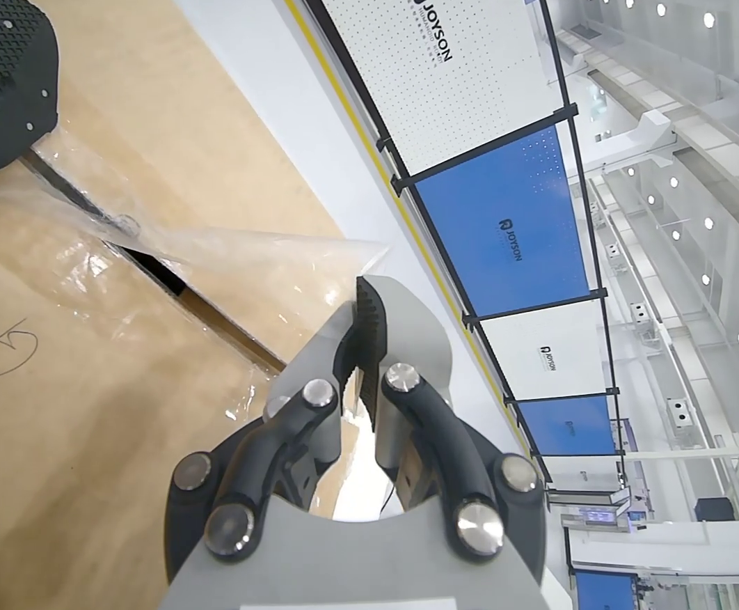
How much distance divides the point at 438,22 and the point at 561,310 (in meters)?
2.422

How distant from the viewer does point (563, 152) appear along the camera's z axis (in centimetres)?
202.5

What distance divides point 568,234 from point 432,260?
1.031 m

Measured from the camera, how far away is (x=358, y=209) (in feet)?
6.143

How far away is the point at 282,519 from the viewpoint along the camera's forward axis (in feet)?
0.217

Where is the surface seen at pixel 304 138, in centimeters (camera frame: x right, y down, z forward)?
(-32.4, -78.8, 156.3)

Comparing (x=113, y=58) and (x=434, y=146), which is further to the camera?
(x=434, y=146)

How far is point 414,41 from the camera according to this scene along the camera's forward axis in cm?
179.9

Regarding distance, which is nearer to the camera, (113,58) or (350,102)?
(113,58)

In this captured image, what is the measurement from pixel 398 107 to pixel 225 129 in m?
2.273

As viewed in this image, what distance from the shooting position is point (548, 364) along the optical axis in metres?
3.441

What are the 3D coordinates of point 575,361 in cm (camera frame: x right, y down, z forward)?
(201.2, 58.8, 330.2)

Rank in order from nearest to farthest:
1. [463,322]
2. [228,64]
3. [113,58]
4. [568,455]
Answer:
[113,58], [228,64], [463,322], [568,455]

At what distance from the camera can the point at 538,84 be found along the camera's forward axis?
5.882 ft

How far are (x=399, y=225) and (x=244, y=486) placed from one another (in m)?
2.328

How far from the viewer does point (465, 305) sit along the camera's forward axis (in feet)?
10.546

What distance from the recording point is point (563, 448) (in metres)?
4.410
